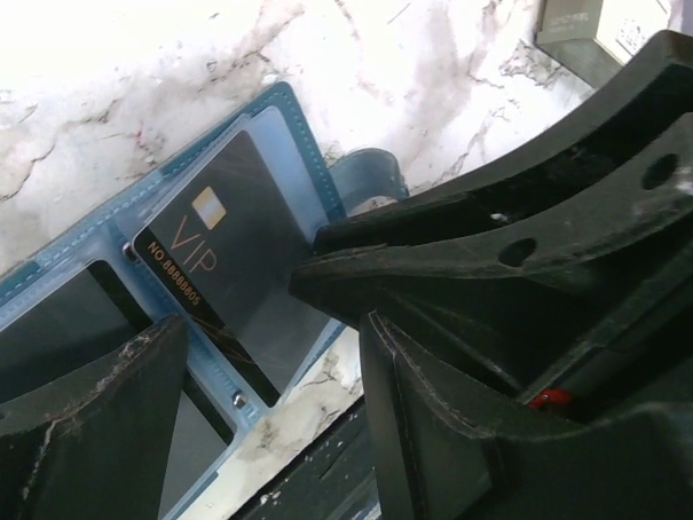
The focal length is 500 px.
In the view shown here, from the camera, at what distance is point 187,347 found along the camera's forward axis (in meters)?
0.14

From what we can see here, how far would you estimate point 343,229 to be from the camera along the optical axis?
0.18 meters

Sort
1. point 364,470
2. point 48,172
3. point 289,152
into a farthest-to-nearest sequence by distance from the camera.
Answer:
1. point 364,470
2. point 289,152
3. point 48,172

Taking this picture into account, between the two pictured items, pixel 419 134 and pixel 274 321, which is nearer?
pixel 274 321

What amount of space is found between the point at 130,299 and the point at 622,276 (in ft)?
0.41

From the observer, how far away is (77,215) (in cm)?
13.1

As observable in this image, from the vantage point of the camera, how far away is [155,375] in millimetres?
108

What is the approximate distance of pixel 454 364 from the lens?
157 mm

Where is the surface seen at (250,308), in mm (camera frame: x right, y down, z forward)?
(-34, 17, 170)

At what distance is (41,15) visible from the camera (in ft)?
0.38

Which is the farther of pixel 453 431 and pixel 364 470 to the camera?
pixel 364 470

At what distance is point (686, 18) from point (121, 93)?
1.884ft

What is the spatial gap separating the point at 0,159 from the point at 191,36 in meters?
0.07

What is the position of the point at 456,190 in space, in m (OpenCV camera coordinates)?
(0.033, -0.021, 0.156)

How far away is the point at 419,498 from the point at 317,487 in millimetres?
164

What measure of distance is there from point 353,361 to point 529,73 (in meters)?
0.20

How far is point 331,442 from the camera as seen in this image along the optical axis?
23.3cm

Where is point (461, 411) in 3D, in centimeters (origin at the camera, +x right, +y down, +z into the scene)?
(1.7, 2.3, 7.8)

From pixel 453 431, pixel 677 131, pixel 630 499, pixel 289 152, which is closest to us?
pixel 630 499

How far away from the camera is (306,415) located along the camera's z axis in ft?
0.70

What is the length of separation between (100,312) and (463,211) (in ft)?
0.36

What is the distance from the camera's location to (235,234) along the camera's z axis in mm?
160

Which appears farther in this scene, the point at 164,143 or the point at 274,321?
the point at 274,321
